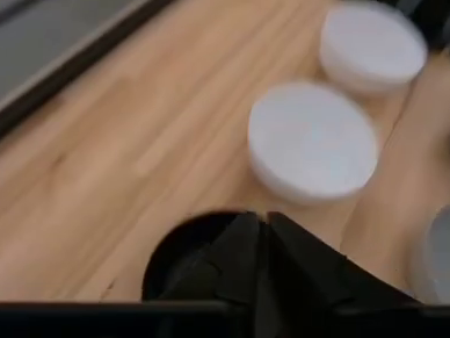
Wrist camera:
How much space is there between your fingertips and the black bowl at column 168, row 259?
0.272 m
